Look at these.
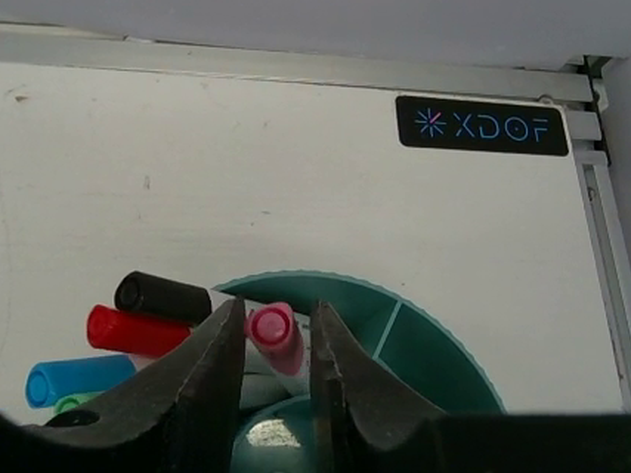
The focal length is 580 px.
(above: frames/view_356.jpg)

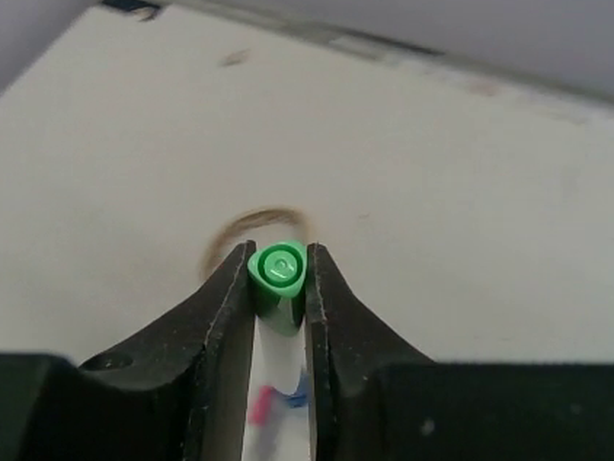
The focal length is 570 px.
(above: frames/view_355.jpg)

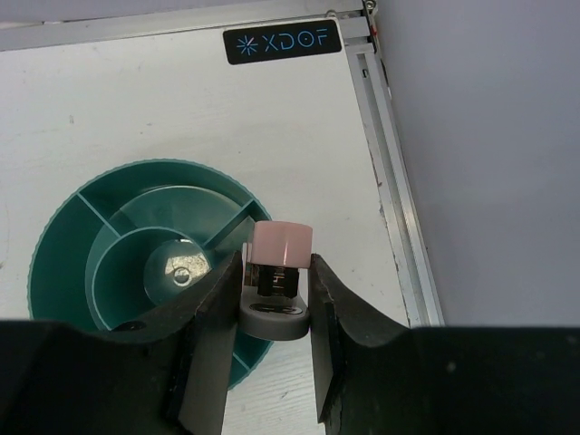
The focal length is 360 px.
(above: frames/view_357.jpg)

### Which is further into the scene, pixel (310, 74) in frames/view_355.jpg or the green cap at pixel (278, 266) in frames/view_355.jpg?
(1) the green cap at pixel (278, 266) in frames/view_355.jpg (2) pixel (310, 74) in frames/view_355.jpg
(2)

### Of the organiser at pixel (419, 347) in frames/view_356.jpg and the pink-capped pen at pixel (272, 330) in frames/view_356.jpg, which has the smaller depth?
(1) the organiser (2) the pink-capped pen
(2)

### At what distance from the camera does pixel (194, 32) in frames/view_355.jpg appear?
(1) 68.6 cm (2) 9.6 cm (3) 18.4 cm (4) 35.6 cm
(1)

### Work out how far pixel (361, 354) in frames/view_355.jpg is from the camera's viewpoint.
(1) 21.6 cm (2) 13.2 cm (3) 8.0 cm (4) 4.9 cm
(3)

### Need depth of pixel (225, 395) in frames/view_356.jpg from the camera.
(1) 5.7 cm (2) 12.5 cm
(2)

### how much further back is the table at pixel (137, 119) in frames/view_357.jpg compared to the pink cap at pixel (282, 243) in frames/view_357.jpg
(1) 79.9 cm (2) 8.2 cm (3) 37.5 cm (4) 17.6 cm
(4)

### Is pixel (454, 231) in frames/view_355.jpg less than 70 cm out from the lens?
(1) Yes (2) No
(1)

